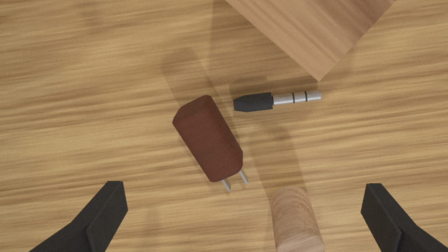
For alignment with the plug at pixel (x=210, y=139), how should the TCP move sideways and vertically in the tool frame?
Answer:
Move 0.019 m to the left and 0.009 m up.
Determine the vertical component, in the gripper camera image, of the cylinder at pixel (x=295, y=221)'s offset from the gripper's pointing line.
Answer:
Approximately 0.041 m down.
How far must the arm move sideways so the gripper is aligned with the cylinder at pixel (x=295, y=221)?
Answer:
My estimate is 0.030 m to the right.
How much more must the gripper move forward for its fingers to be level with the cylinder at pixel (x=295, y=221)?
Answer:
0.028 m.
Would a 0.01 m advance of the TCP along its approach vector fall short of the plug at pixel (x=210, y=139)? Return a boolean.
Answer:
true
